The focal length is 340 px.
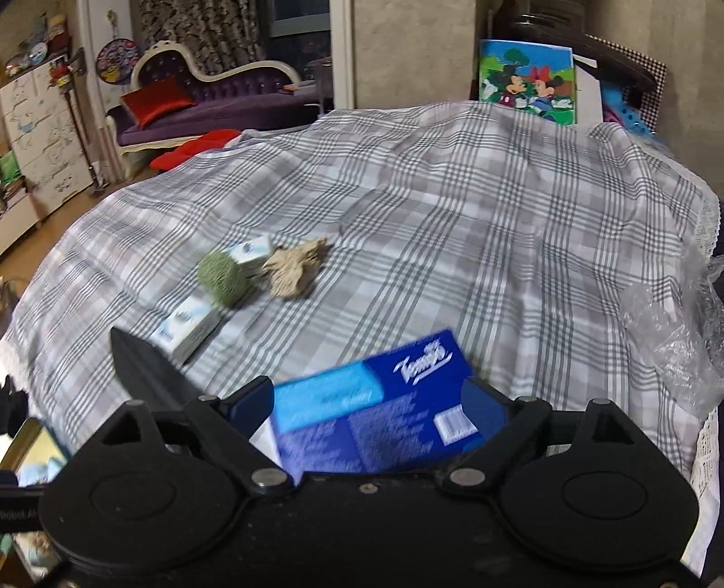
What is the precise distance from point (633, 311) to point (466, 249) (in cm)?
24.4

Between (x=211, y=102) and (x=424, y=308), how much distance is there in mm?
1987

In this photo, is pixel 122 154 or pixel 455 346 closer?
pixel 455 346

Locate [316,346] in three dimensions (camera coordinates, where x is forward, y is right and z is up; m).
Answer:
(0.333, -0.054, -0.047)

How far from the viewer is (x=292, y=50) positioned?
1.574 m

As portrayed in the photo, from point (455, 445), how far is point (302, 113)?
1.379 metres

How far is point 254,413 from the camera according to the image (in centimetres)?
10.7

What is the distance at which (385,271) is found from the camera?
402mm

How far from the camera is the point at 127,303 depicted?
41.1 cm

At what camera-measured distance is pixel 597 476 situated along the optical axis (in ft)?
0.159

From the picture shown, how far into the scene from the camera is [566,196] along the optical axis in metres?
0.483

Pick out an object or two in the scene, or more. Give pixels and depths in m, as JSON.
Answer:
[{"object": "blue tissue pack", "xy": [367, 416], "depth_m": 0.220}, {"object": "green fuzzy ball", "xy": [224, 278], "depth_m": 0.349}]

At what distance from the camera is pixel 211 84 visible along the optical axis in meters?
1.693

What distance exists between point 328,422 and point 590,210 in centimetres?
52.5

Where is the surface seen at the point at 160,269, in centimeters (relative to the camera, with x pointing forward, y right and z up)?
(44.6, -32.2, 4.6)

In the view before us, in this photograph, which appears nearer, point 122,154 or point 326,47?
point 326,47

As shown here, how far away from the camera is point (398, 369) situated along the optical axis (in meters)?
0.241

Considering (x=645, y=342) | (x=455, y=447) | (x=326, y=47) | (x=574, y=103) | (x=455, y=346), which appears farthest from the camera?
(x=326, y=47)
